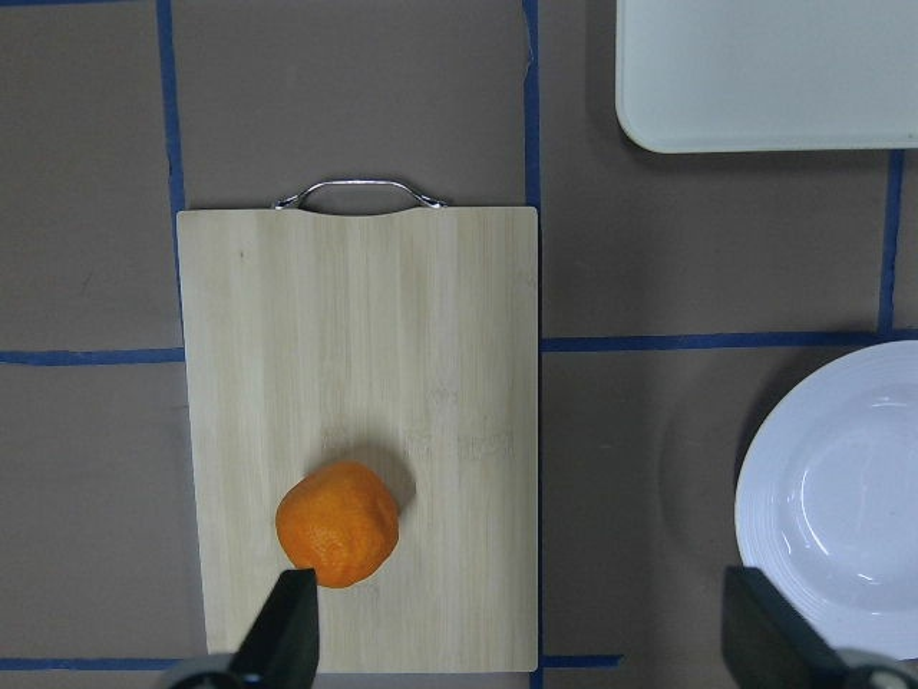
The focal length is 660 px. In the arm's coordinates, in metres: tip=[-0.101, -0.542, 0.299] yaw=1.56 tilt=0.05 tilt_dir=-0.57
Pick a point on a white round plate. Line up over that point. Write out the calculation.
White round plate: pixel (826, 491)
Where the gripper would land: (493, 368)
Offset right in the picture ≈ 0.233 m
Offset up in the picture ≈ -0.090 m
Picture right, in the arm's axes = (cos(yaw), sin(yaw)) = (cos(1.56), sin(1.56)) = (0.011, 1.000)
Picture up, in the arm's axes = (-sin(yaw), cos(yaw)) = (-1.000, 0.011)
Move = offset right × picture right + offset up × picture up = 0.233 × (0.011, 1.000) + (-0.090) × (-1.000, 0.011) = (0.093, 0.232) m
New position = tip + move = (-0.101, -0.542) + (0.093, 0.232) = (-0.008, -0.310) m
Length of the move = √(0.093² + 0.232²) = 0.250 m
Lined up already (within 0.02 m)? 0.250 ≥ 0.02, so no
